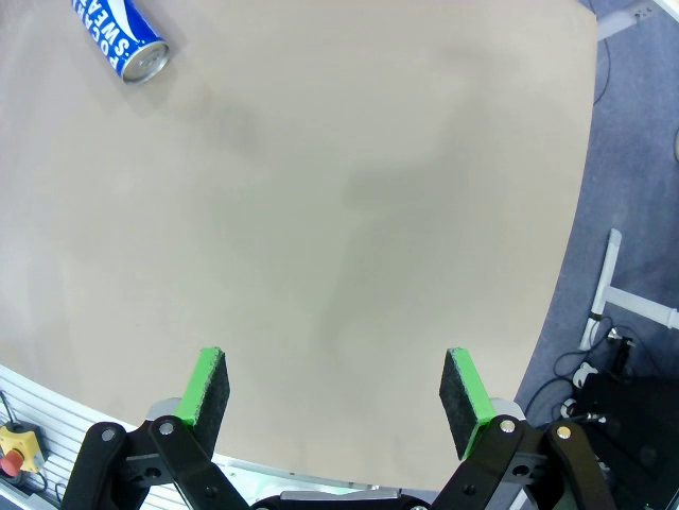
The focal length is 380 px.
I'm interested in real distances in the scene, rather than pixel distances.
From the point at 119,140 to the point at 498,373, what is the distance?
444mm

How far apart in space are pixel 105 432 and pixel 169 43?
351 mm

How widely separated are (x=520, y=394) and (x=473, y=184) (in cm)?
131.3

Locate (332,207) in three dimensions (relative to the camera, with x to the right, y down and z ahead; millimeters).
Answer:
(-7, -48, 333)

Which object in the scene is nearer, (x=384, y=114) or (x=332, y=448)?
(x=384, y=114)

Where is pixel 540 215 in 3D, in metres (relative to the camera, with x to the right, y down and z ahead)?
(0.200, -0.048, 0.347)

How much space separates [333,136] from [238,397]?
262 millimetres

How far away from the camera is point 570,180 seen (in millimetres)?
344

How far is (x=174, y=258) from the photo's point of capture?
330 millimetres

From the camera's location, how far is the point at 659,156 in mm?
1229

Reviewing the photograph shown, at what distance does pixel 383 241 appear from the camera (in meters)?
0.34

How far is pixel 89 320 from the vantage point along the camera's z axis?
1.093ft

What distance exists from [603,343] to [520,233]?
4.550ft

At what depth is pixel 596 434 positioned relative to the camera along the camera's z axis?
1102 millimetres

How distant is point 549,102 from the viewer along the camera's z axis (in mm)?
331

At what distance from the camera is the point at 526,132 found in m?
0.33

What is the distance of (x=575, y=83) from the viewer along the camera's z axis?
1.081ft

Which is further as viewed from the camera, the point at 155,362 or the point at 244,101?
the point at 155,362

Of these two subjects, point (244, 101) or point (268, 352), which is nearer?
point (244, 101)

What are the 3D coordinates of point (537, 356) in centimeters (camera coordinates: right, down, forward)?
(76.1, 36.0, 132.5)

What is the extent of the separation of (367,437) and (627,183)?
151.9 cm
